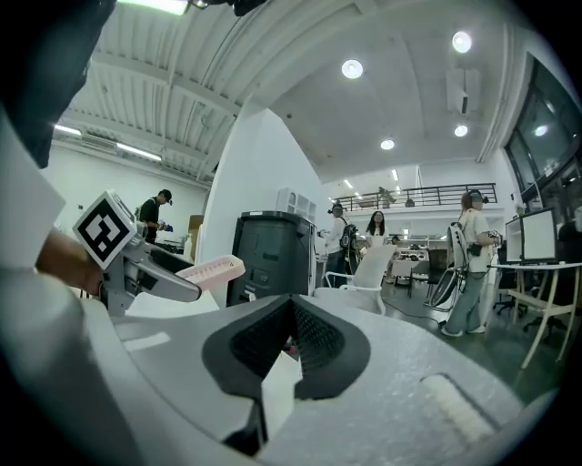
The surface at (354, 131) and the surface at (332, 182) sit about 276 cm from each other.
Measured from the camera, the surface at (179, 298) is 14 cm away.
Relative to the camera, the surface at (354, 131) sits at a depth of 422 cm.
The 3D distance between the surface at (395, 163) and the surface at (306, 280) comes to 647 cm.
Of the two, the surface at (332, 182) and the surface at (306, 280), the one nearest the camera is the surface at (306, 280).
